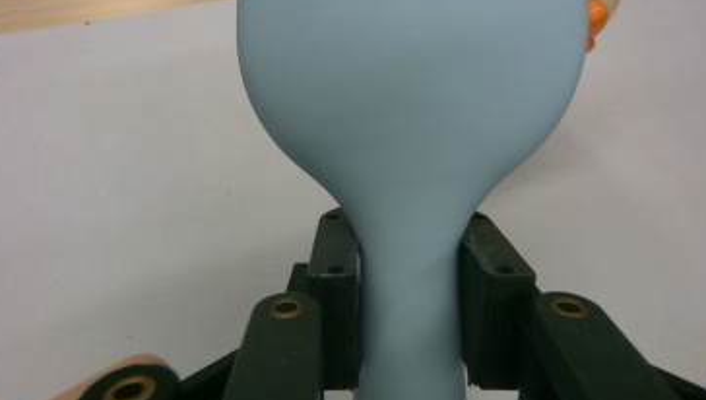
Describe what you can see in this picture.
A dark two-fingered gripper holds a smooth pale blue object by its narrow part above a whitish surface, with part of an orange item at the upper right.
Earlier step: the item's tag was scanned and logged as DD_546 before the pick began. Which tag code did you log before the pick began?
The tag code logged was DD_546.
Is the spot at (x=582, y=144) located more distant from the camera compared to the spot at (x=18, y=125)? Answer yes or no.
Yes
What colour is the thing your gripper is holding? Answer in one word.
Blue
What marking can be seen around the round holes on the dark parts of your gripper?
Brass-coloured rings
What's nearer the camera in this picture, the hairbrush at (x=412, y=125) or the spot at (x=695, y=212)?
The hairbrush at (x=412, y=125)
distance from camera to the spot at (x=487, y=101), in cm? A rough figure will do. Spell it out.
Eight centimetres
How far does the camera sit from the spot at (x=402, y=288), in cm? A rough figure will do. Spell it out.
Nine centimetres
